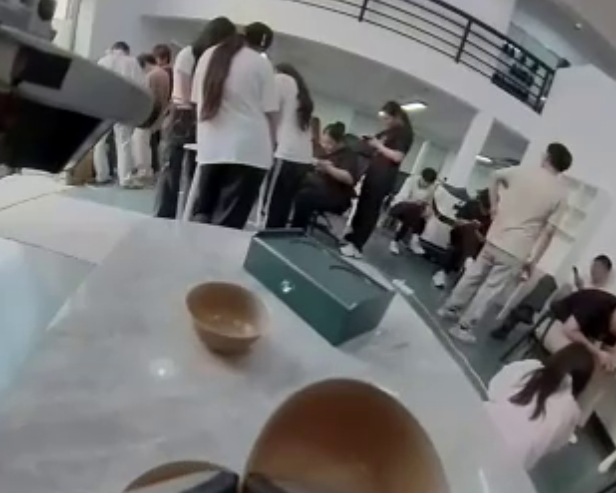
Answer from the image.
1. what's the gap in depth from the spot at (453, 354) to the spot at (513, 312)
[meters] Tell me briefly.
by 0.58 m
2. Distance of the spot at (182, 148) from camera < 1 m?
nope
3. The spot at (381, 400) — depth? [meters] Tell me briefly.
0.14 m or so.
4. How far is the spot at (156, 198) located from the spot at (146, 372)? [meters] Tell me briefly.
Close to 2.40 m.
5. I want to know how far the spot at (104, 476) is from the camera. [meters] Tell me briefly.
Looks like 0.16 m.
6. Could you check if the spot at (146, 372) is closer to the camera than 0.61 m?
yep
